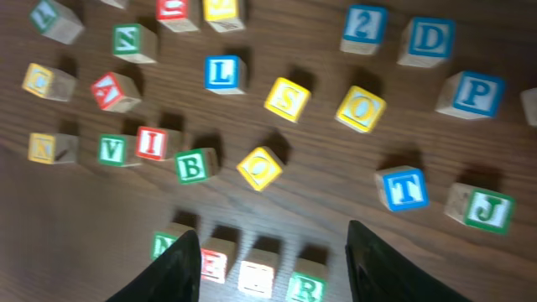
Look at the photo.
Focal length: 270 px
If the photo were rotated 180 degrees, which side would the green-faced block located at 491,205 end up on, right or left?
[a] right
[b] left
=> [b]
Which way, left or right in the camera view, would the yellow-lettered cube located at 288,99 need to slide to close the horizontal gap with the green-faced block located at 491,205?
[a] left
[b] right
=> [b]
